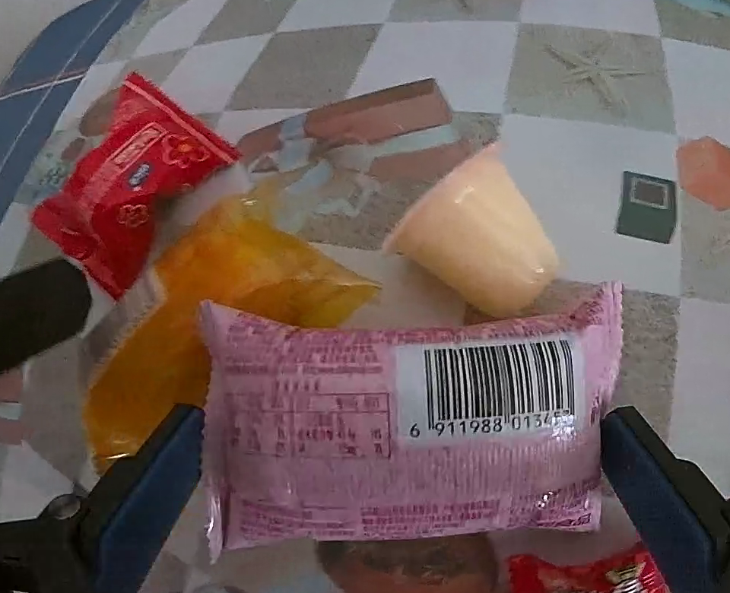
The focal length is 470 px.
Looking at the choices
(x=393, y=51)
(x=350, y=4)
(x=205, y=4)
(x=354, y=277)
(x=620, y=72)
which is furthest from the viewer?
(x=205, y=4)

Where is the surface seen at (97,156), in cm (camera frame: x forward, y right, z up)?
(16.0, -10.9, 5.4)

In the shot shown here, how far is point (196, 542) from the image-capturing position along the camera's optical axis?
0.14 meters

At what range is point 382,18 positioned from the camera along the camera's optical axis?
0.20 m

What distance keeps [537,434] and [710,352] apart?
69mm

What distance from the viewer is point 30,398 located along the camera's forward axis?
0.18 meters

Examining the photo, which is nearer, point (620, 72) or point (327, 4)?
point (620, 72)

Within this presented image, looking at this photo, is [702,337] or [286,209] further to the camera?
[286,209]

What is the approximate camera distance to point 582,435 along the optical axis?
0.09 metres

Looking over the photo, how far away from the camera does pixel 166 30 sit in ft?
0.89

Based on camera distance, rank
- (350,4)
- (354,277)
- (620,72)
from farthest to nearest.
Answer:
(350,4) > (620,72) > (354,277)

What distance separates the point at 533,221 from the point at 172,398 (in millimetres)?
106

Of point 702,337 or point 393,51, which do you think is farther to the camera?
point 393,51

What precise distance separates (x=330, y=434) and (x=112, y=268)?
0.439 ft

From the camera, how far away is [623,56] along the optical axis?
0.15 m

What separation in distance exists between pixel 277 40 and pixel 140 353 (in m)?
0.18

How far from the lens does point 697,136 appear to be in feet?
0.42

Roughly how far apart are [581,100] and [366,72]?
9.3cm

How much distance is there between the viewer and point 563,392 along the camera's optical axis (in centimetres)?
8.8

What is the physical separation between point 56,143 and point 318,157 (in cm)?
22.3

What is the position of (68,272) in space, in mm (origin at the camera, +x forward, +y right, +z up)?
(94, -70, 5)

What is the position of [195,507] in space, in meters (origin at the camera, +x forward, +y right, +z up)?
(0.139, -0.058, -0.071)

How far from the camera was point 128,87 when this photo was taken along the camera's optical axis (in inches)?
7.21
